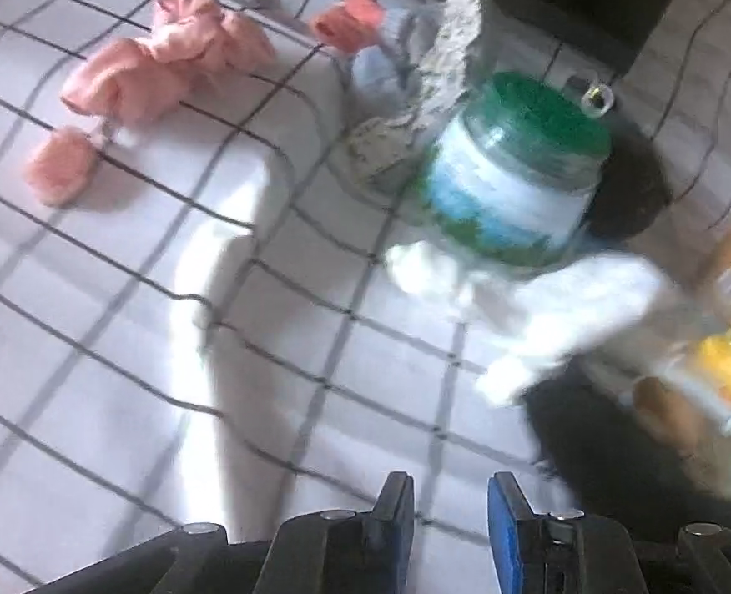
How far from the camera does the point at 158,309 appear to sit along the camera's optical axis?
0.221 meters

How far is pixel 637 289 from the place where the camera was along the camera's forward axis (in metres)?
0.274

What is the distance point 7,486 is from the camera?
0.161 metres

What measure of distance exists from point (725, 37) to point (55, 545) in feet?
1.708

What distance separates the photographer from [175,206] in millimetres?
244

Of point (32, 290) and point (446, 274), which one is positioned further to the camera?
point (446, 274)

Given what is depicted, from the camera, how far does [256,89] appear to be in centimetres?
27.2

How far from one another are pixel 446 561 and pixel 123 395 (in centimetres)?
12.1

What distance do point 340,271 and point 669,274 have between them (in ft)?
0.751

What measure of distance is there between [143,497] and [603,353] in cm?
20.6

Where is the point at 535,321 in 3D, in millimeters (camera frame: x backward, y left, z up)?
(-265, -74, -10)

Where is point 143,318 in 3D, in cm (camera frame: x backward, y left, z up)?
(-21.7, 8.1, -0.7)

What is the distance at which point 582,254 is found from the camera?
1.027 ft

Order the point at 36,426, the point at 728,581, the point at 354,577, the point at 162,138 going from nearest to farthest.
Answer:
the point at 728,581 < the point at 354,577 < the point at 36,426 < the point at 162,138

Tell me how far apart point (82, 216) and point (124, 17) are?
117 mm

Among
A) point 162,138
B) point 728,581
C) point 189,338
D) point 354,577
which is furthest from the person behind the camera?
point 162,138

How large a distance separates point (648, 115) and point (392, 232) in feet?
0.811

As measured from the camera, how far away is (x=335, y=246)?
0.915ft

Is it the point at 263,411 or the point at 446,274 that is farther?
the point at 446,274

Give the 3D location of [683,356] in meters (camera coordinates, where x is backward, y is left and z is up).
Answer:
(-0.289, -0.161, -0.029)

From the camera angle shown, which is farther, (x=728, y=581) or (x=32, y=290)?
(x=32, y=290)

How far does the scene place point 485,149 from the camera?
26.4 centimetres

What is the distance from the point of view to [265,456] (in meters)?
0.198
